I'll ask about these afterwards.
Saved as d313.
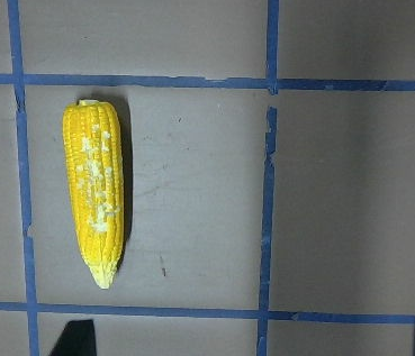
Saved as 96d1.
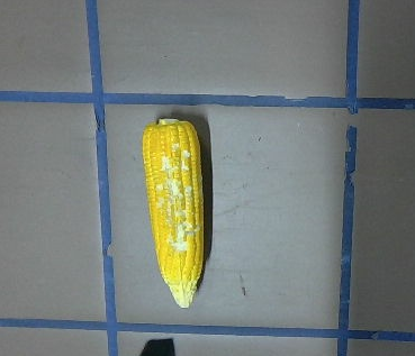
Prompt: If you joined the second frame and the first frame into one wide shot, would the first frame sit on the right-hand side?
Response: yes

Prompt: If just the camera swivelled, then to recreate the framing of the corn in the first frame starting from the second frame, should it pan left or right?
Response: right

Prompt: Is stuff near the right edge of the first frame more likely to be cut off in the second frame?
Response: yes

